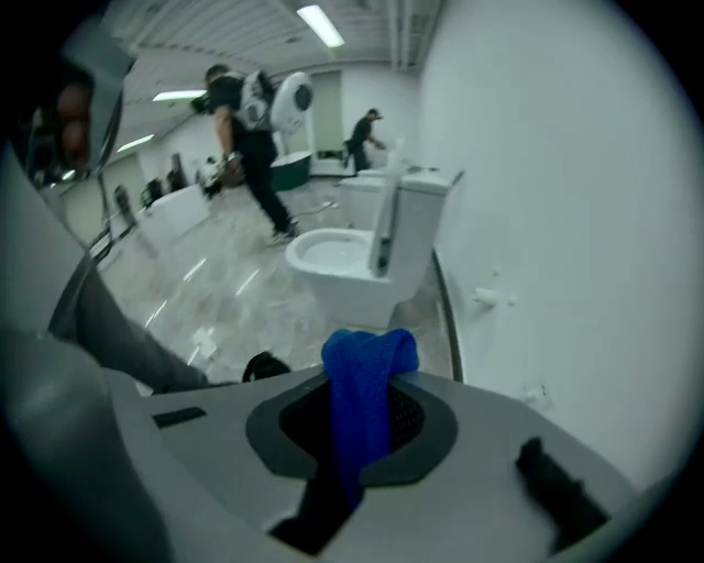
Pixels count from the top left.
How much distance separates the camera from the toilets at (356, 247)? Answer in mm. 831
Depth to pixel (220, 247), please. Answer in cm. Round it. 140
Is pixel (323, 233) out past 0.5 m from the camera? yes
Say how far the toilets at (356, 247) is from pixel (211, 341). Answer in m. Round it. 0.99
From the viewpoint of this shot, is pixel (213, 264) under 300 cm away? yes
